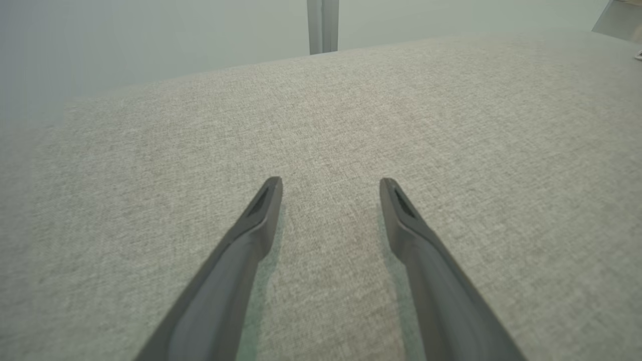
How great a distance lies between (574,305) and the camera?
0.266ft

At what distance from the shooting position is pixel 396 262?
0.304ft

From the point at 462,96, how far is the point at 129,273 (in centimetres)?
22.1

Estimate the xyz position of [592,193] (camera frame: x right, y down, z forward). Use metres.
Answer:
(0.135, 0.010, 0.114)

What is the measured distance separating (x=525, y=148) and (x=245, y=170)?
0.16 metres

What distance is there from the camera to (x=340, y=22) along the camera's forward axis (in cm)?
55.6

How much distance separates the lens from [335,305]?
0.08m

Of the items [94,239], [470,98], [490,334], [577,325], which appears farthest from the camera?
[470,98]

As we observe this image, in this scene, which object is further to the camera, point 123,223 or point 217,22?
point 217,22

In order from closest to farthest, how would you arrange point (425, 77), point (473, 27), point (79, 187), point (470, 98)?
point (79, 187), point (470, 98), point (425, 77), point (473, 27)

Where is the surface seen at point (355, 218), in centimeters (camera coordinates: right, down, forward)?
(1.5, 1.9, 10.6)

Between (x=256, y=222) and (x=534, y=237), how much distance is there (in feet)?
0.37

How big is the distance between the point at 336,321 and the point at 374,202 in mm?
52

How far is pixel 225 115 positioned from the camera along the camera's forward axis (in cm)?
16.9

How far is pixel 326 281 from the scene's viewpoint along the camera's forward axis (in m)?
0.09

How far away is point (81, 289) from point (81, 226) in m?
0.03

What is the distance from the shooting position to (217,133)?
0.502ft

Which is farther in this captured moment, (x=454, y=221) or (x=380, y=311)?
(x=454, y=221)

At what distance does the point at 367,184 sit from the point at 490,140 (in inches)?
3.33

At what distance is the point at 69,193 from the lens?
0.12 metres

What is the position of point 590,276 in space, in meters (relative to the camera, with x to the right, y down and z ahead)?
(0.104, 0.039, 0.088)

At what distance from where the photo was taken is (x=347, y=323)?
79 mm

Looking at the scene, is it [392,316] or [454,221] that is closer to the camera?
[392,316]
